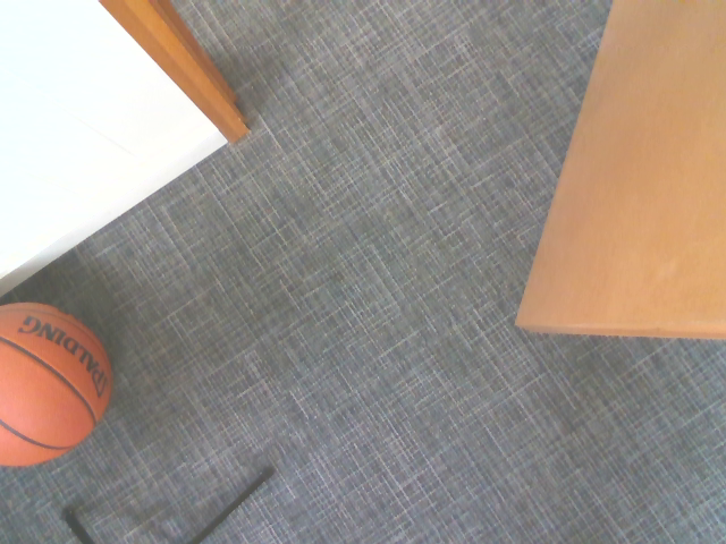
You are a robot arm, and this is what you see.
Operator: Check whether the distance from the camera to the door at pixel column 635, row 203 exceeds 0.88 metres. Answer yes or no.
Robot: no
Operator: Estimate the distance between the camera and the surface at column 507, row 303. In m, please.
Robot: 1.080 metres
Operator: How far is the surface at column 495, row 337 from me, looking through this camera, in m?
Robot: 1.077 metres
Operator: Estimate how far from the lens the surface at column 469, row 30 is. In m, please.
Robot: 1.113 metres
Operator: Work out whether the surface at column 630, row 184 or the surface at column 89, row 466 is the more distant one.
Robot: the surface at column 89, row 466
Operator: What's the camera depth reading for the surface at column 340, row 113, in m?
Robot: 1.112 metres
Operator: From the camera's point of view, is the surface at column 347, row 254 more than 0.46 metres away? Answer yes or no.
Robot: yes
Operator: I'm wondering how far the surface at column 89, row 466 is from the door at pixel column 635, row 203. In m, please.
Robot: 0.905 metres
